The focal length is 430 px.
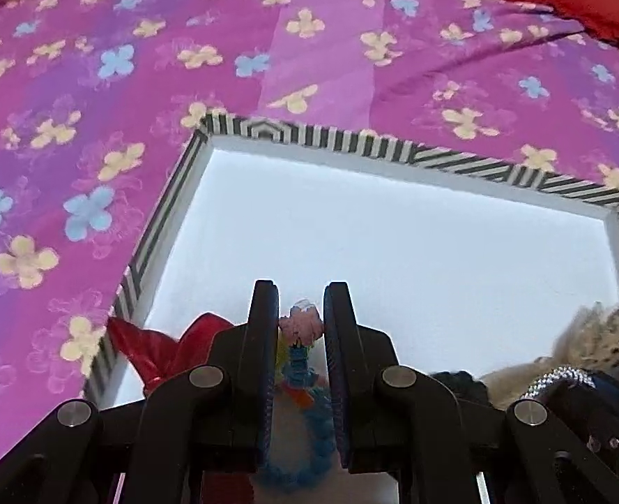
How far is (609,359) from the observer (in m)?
0.211

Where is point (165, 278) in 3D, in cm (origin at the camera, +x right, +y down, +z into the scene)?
(-8.7, 1.7, 25.2)

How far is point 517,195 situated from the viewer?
290mm

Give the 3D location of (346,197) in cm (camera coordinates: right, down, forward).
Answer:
(2.5, -3.7, 29.0)

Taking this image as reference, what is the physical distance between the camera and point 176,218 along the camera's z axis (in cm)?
26.4

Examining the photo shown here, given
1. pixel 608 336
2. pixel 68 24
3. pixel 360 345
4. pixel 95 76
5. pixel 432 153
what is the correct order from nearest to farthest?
pixel 360 345
pixel 608 336
pixel 432 153
pixel 95 76
pixel 68 24

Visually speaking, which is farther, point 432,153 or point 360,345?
point 432,153

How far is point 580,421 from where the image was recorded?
0.153 metres

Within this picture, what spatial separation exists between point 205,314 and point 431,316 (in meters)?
0.131

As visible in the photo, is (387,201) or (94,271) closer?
(94,271)

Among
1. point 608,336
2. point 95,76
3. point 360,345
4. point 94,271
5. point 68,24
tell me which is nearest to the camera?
point 360,345

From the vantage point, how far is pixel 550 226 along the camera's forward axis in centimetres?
28.7

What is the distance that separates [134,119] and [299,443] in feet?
0.911

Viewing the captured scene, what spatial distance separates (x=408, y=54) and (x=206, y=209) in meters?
0.239

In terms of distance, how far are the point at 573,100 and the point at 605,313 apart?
0.279 m

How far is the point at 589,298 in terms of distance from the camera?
25.8 cm

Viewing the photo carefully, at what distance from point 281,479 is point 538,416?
0.524 feet

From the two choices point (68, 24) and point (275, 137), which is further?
point (68, 24)

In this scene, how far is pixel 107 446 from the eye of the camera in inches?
2.61

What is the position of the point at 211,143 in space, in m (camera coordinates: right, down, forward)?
(-0.071, -0.078, 0.299)

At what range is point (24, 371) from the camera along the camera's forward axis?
0.213 metres

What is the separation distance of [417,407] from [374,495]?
0.512 ft

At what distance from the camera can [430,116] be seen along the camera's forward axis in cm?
34.6
